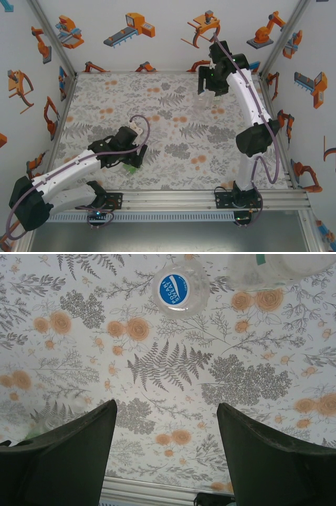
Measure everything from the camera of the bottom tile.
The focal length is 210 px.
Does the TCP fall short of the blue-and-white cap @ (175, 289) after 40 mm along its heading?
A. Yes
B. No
A. Yes
